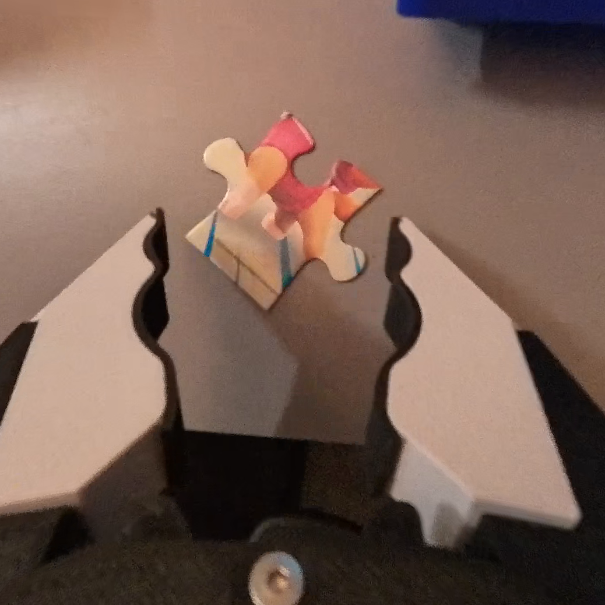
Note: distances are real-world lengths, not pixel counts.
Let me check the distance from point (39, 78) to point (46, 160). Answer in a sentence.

The vector from point (39, 78) to point (46, 160) has a length of 32 millimetres.

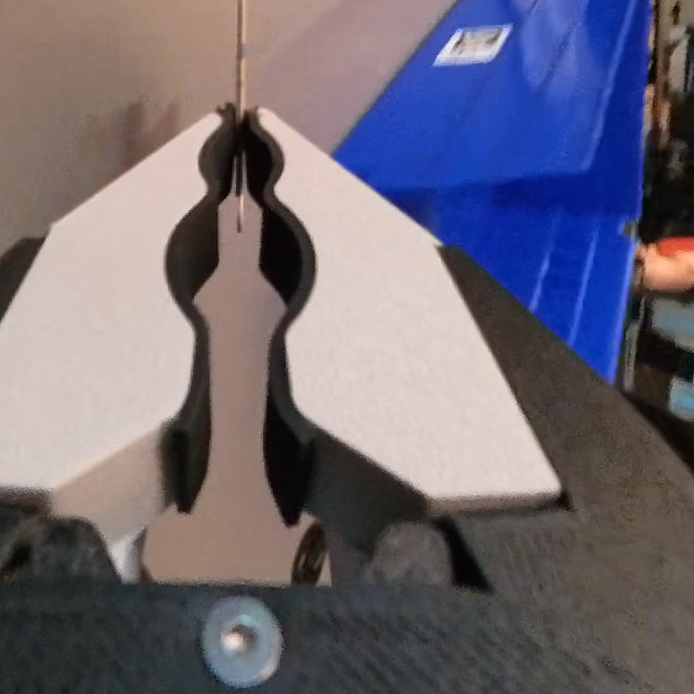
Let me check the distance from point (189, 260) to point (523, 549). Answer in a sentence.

The vector from point (189, 260) to point (523, 549) has a length of 55 millimetres.

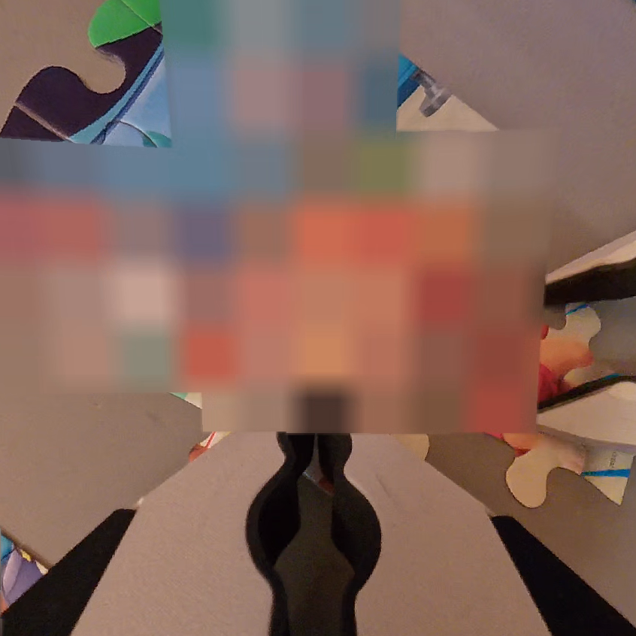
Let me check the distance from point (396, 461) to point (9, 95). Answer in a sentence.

The vector from point (396, 461) to point (9, 95) has a length of 131 millimetres.

